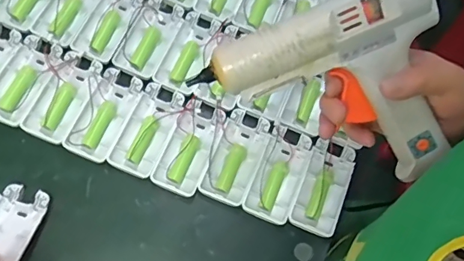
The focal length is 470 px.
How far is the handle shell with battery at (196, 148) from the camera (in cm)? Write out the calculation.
Opposite edges: (218, 100), (174, 193)
True span ~ 10.1 cm
Span in the image = sqrt((218 - 174)**2 + (193 - 100)**2) = 103 px
Depth = focal length * true span / span in the image = 470 * 10.1 / 103 = 46.1 cm
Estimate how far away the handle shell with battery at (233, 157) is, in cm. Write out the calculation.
Opposite edges: (245, 110), (210, 197)
True span ~ 9.4 cm
Span in the image = sqrt((245 - 210)**2 + (197 - 110)**2) = 94 px
Depth = focal length * true span / span in the image = 470 * 9.4 / 94 = 47.0 cm
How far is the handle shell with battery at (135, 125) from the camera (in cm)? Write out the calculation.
Opposite edges: (175, 91), (130, 173)
True span ~ 9.3 cm
Span in the image = sqrt((175 - 130)**2 + (173 - 91)**2) = 94 px
Depth = focal length * true span / span in the image = 470 * 9.3 / 94 = 46.5 cm
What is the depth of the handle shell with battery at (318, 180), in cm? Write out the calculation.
Opposite edges: (341, 139), (308, 232)
True span ~ 9.7 cm
Span in the image = sqrt((341 - 308)**2 + (232 - 139)**2) = 99 px
Depth = focal length * true span / span in the image = 470 * 9.7 / 99 = 46.1 cm
